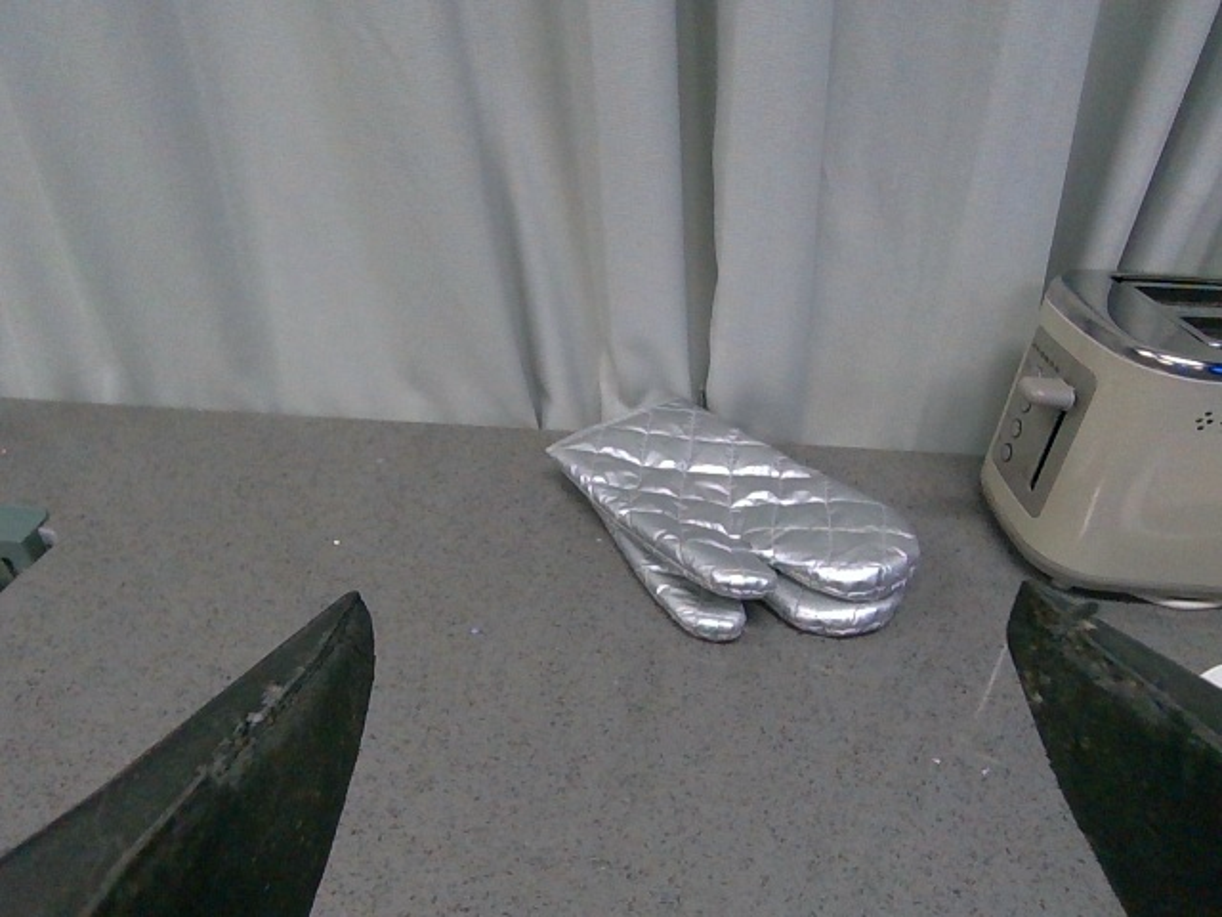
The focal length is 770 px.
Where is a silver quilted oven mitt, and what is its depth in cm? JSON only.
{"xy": [728, 516], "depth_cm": 54.9}
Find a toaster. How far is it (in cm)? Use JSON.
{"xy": [1100, 476], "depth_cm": 48.2}
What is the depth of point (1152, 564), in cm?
50.0
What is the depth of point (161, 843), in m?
0.060
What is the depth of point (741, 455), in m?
0.600
